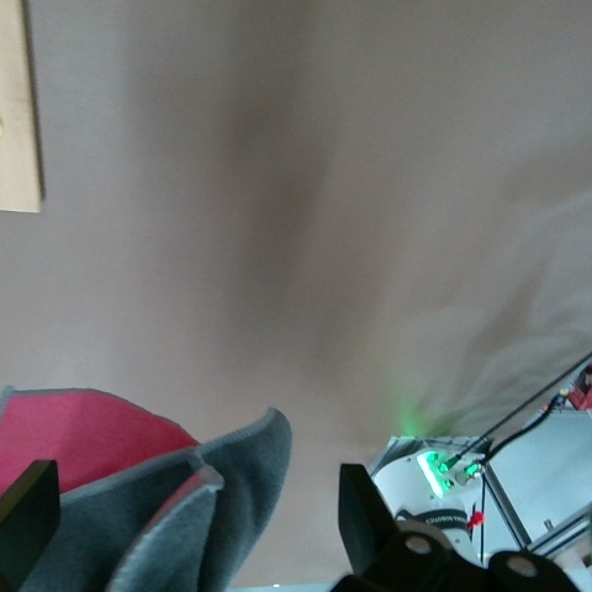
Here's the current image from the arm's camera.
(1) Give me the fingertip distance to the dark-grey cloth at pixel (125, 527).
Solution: about 36mm
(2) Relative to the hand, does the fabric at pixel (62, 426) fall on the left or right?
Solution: left
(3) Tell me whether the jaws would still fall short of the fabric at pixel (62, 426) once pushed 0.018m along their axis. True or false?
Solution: true
